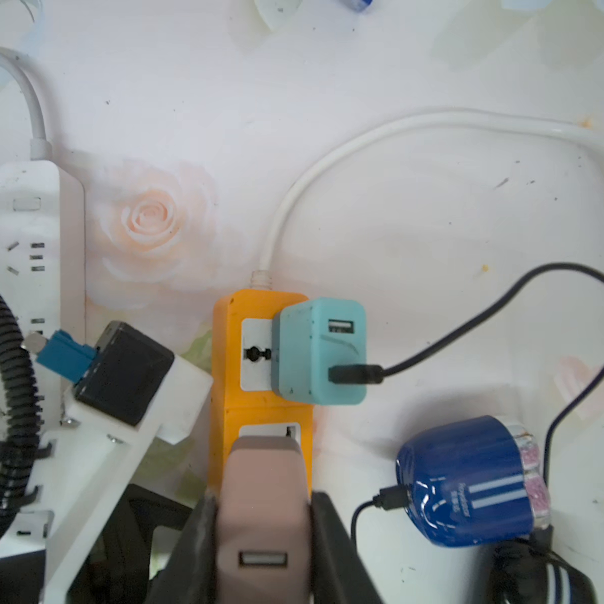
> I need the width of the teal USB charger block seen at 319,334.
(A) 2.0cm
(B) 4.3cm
(B)
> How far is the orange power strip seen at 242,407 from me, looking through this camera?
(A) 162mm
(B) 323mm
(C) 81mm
(A)
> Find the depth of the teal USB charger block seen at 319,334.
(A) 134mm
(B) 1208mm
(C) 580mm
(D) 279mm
(A)
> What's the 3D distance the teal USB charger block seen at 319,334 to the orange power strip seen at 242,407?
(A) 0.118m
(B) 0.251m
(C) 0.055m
(C)
